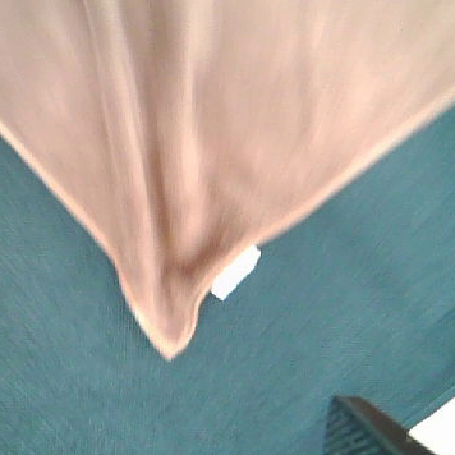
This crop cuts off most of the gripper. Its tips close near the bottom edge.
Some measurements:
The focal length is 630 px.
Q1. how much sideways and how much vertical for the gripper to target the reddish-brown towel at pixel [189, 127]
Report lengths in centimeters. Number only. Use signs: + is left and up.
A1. [-2.3, 2.7]

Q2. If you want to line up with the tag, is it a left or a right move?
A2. right

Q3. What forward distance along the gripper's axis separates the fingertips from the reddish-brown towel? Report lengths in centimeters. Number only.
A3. 25.3

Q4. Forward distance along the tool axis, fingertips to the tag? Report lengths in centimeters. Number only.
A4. 23.2

